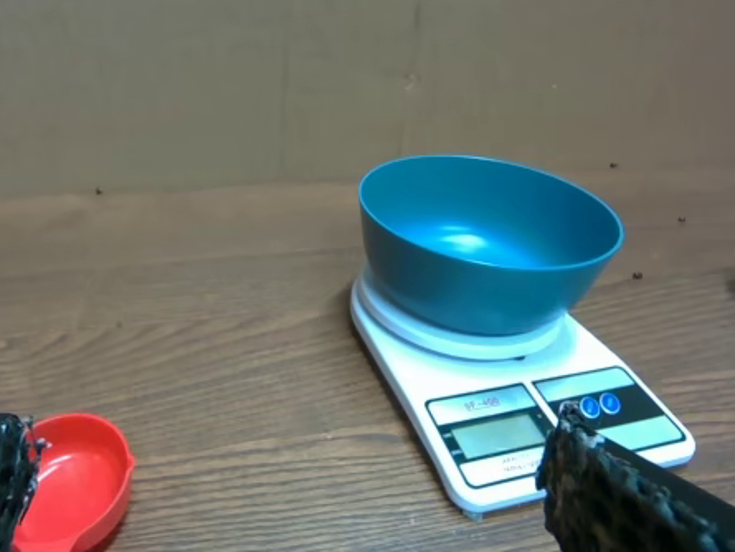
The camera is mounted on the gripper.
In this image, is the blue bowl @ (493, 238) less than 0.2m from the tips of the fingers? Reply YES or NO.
NO

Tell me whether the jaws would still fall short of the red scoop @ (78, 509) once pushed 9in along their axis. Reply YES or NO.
NO

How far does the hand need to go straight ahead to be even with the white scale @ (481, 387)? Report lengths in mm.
about 181mm

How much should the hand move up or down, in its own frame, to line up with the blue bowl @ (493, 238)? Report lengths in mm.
101mm down

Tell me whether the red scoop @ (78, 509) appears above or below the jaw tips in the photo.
below

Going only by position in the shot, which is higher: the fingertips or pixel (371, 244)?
pixel (371, 244)

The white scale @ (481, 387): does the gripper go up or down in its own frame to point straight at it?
down

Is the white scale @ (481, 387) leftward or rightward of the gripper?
right

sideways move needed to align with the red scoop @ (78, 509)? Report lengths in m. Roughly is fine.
0.10m to the left

